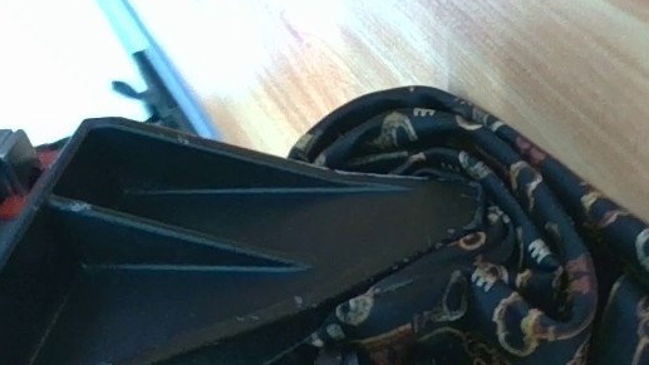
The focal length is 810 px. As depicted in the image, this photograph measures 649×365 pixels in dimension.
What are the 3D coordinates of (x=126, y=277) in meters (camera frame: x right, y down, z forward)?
(-0.036, 0.018, 0.152)

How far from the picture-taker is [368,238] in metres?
0.150

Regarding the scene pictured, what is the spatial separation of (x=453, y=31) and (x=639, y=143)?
0.052 meters

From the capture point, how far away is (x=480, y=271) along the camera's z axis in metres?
0.138

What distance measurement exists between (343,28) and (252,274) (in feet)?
0.291

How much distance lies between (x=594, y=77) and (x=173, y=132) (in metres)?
0.084

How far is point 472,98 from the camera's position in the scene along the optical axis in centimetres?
16.2

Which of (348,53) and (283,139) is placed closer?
(348,53)

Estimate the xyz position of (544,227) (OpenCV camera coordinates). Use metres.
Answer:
(0.038, 0.008, 0.138)

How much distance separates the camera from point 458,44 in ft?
0.520

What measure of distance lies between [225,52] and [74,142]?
214mm

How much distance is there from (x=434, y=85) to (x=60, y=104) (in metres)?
0.715

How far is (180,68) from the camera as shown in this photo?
0.520 metres

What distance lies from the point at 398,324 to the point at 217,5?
0.762 ft

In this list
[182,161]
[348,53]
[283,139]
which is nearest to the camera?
[182,161]

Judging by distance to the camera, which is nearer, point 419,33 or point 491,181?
point 491,181

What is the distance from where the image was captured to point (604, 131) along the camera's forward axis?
12.4 centimetres

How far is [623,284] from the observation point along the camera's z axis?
12.7 centimetres

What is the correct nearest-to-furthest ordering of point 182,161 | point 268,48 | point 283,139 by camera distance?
point 182,161 → point 268,48 → point 283,139

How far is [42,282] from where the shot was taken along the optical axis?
5.72 inches

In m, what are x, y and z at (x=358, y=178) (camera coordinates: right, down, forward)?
(0.007, 0.000, 0.159)

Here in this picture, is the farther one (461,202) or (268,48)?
(268,48)

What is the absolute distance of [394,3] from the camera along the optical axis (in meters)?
0.178
